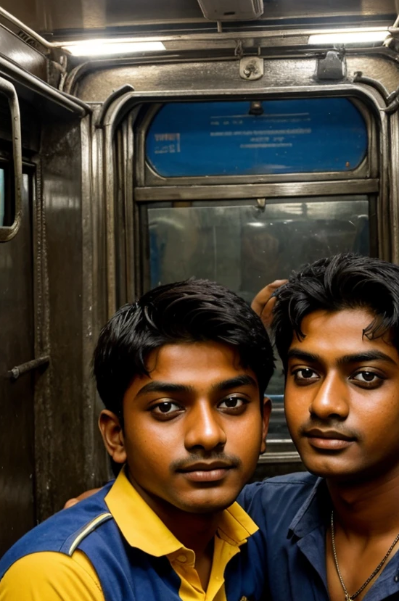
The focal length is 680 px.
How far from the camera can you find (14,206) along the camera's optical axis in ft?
7.13

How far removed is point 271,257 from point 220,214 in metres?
0.38

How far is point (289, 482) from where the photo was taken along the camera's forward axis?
216 centimetres

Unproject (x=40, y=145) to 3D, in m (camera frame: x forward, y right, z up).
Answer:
(3.77, -0.87, 0.85)

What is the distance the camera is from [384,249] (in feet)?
12.1

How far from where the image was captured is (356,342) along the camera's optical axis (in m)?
1.64

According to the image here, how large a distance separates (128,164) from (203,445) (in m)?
2.68

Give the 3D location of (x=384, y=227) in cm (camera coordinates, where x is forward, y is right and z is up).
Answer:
(370, 101, 40)

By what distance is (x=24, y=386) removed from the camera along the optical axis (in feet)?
12.0

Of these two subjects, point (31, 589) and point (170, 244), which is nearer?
point (31, 589)

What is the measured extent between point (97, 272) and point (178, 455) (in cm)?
235

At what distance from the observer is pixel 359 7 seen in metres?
3.42

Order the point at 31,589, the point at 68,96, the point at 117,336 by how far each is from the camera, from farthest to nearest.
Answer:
the point at 68,96 > the point at 117,336 > the point at 31,589

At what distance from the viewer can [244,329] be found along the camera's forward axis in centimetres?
168

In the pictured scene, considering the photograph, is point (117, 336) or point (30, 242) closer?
point (117, 336)

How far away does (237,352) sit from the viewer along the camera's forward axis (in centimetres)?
165

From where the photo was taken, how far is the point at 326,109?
3.88 metres

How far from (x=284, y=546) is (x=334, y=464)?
441 mm

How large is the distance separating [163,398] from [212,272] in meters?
2.45

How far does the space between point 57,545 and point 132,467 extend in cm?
28

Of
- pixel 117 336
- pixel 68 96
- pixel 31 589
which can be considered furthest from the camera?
pixel 68 96

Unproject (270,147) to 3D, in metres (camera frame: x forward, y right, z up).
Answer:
(3.90, 0.41, 0.88)

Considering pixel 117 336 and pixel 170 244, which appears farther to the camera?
pixel 170 244
